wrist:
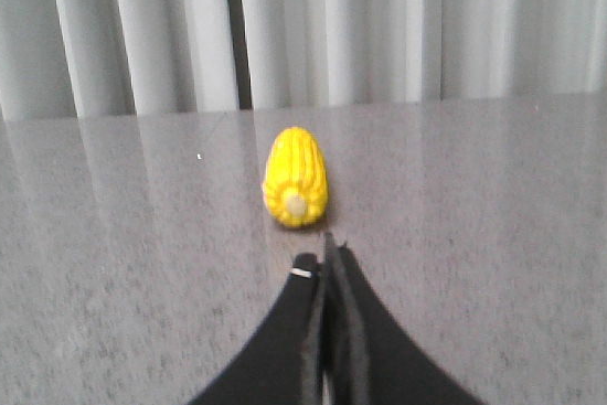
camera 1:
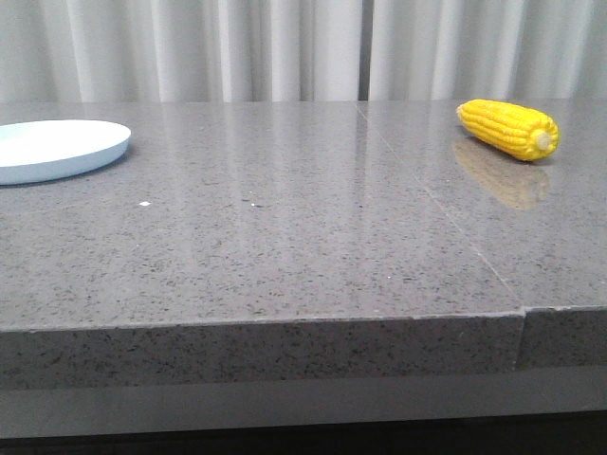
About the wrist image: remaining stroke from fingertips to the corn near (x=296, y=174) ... 0.273 meters
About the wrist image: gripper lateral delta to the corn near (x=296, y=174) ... left by 0.020 meters
